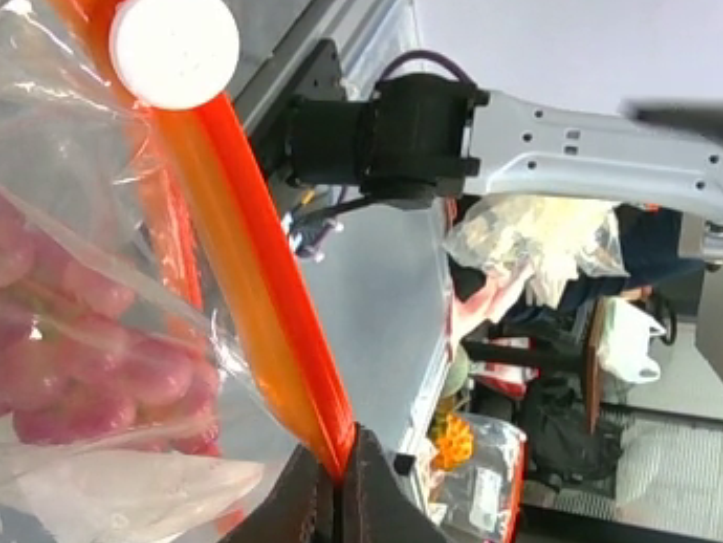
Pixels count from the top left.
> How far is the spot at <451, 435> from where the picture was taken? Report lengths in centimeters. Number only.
140.7
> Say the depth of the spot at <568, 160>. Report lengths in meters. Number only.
0.539
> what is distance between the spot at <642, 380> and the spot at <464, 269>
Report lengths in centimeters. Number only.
244.2
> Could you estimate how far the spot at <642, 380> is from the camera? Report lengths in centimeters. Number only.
328.1
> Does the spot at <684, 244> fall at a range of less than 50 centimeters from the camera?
no
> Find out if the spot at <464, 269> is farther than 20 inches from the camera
yes
